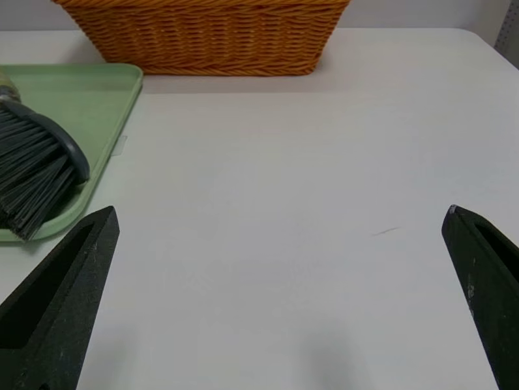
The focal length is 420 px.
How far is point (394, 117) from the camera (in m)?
0.382
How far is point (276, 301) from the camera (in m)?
0.232
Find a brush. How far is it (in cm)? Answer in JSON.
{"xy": [1, 164], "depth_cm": 24.4}
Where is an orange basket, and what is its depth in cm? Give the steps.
Location: (206, 35)
Endpoints: (88, 38), (328, 38)
Span in pixels = 328 - 88 = 240 px
Real span ~ 24.0 cm
Distance from the camera = focal length * real span / span in pixels = 420 * 24.0 / 240 = 42.0 cm
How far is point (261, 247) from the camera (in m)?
0.263
